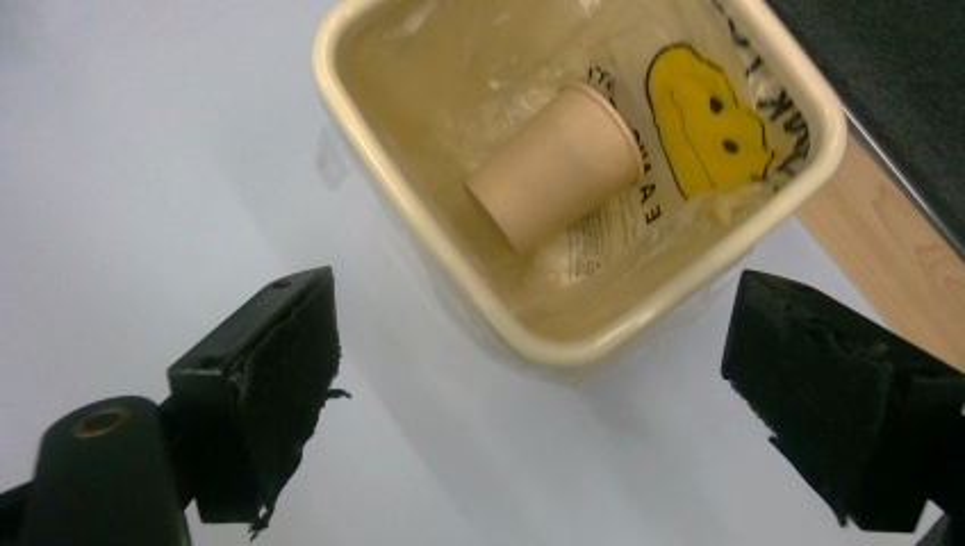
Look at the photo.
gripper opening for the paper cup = 83 millimeters
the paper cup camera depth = 257 millimeters
